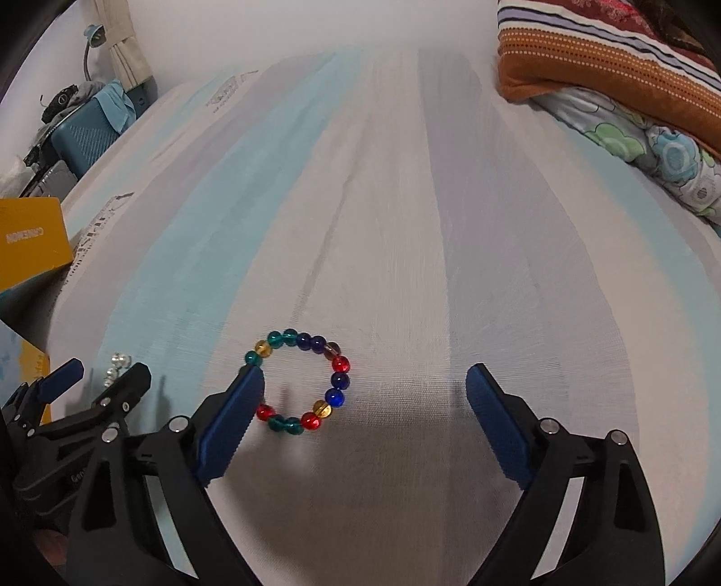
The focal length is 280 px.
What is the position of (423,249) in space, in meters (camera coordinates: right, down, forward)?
(0.041, -0.034, 0.205)

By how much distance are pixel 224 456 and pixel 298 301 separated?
126 mm

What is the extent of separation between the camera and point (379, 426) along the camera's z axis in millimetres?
136

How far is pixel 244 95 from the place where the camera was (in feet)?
1.692

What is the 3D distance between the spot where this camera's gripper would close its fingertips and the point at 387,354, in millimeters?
31

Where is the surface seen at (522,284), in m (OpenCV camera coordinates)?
(0.114, -0.007, 0.182)

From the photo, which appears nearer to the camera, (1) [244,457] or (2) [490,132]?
(1) [244,457]

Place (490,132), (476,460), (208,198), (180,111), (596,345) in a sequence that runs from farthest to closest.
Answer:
(180,111)
(490,132)
(208,198)
(596,345)
(476,460)

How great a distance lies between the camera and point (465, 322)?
167 millimetres

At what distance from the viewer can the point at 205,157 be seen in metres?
0.346

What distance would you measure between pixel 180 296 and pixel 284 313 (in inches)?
3.96

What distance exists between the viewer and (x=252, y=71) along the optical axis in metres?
0.604

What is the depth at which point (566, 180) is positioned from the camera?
270 millimetres

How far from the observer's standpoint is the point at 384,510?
109 millimetres

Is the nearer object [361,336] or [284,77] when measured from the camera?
[361,336]

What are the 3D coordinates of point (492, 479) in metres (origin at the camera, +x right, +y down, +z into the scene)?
(0.066, 0.098, 0.112)

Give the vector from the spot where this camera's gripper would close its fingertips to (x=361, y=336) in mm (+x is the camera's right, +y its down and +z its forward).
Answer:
(-6, -11, 38)

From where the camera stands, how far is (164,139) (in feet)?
1.499

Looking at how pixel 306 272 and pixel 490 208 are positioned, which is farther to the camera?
pixel 490 208

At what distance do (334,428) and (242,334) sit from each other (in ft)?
0.287

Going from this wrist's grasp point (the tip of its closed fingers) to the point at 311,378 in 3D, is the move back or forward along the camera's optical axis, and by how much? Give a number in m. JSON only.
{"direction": "forward", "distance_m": 0.022}

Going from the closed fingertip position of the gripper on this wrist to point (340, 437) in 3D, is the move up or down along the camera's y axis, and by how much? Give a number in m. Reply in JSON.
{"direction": "down", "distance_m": 0.039}

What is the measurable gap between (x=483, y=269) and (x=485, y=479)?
0.142 meters

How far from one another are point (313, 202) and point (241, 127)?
0.315m

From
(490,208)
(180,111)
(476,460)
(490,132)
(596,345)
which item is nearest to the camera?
(476,460)

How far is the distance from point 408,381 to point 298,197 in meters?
0.199

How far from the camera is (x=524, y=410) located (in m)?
0.073
